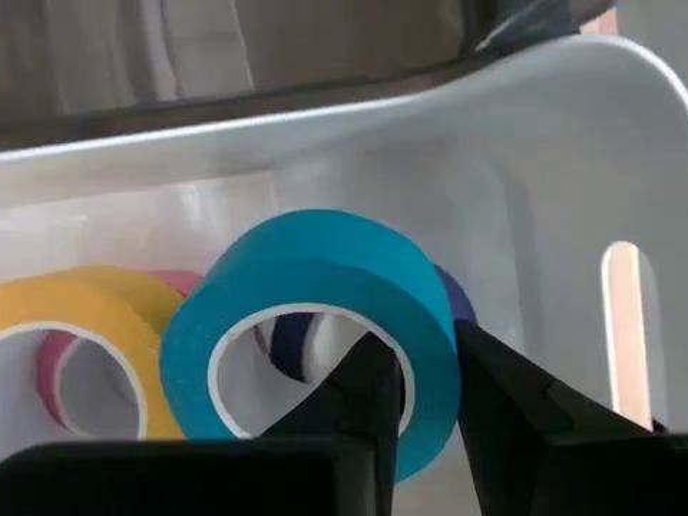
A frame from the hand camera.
The camera sees pixel (380, 465) at a depth of 7 centimeters.
Pixel (317, 396) appears at a camera distance of 7 centimeters.
The estimated depth of pixel (281, 184) from the camera is 15 centimeters.
Between pixel (13, 403) and pixel (270, 314), the greater distance from the camera belongs to pixel (13, 403).
Judging by eye, pixel (568, 321) is 13 centimeters from the camera.
